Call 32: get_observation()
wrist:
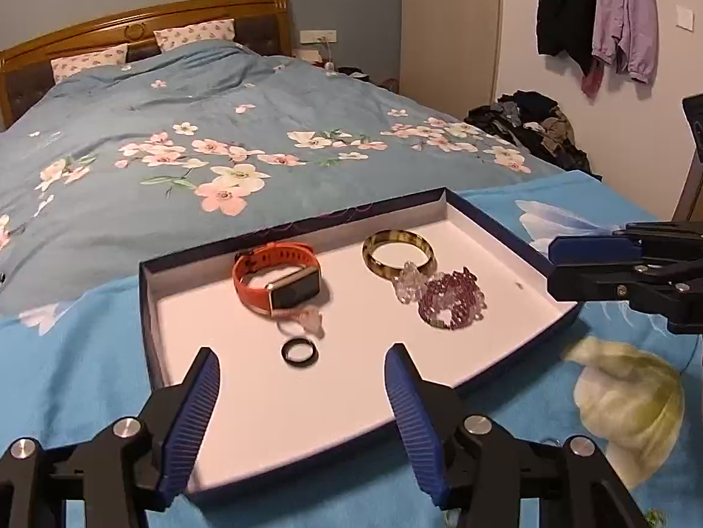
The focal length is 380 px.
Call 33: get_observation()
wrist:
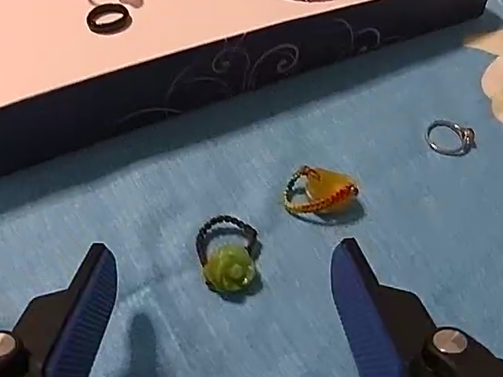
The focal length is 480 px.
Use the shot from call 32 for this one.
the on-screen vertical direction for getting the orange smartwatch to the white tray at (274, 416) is down
